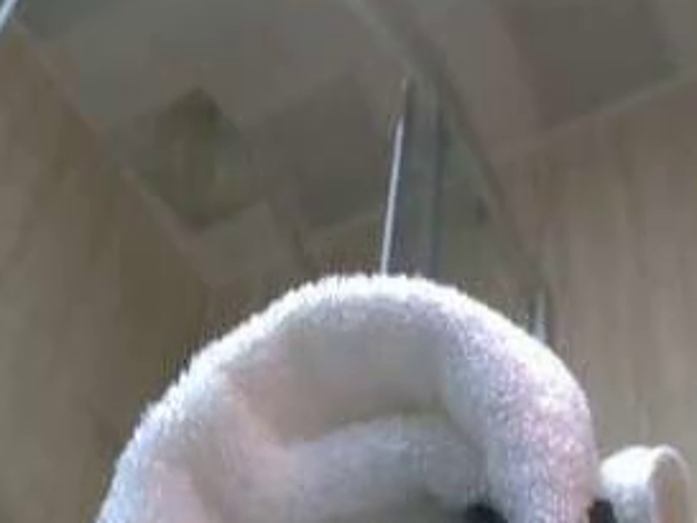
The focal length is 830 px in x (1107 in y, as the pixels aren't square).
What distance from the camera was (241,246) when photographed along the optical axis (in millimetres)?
1897

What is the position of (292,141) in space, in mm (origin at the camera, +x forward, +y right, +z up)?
(1739, -107, 188)

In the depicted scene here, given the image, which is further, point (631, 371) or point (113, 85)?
point (113, 85)

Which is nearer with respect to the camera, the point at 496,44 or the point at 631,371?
the point at 631,371

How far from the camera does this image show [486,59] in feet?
5.139

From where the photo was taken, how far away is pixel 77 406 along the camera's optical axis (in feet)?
5.343

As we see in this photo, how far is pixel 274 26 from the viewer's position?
1.594 meters

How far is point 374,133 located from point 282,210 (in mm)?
248

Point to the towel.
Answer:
(343, 419)

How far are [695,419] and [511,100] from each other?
0.640 metres

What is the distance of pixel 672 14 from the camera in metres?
1.441

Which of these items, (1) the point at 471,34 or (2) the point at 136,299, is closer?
(1) the point at 471,34

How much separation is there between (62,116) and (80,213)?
15.0 centimetres

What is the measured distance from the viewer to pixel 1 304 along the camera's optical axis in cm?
153.8

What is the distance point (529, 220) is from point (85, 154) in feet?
2.963

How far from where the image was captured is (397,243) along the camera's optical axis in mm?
1046

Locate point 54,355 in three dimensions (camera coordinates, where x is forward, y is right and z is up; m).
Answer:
(1.611, -0.519, -0.126)

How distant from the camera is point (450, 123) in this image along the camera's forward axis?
122.4 centimetres
